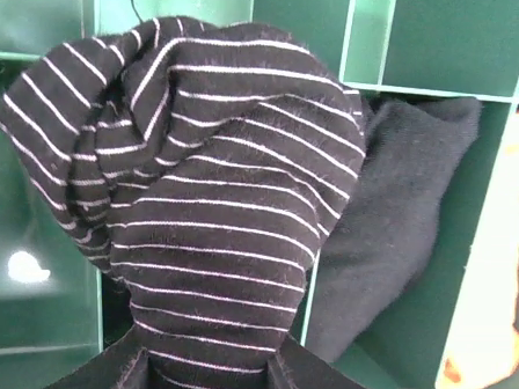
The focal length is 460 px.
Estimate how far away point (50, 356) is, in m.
0.19
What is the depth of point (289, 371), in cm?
8.9
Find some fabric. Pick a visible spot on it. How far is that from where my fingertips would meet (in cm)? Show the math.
Where the fingertips would meet: at (209, 315), depth ~ 14.9 cm
Fabric: at (377, 251), depth ~ 13.9 cm
Forward = object depth - fingertip depth = 13.9 - 14.9 = -1.0 cm
Right of the fingertips ~ 5.2 cm
Down from the fingertips ~ -2.1 cm
Distance = sqrt(forward**2 + right**2 + down**2) = sqrt((-1.0)**2 + 5.2**2 + (-2.1)**2) = 5.7 cm
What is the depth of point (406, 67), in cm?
16.7
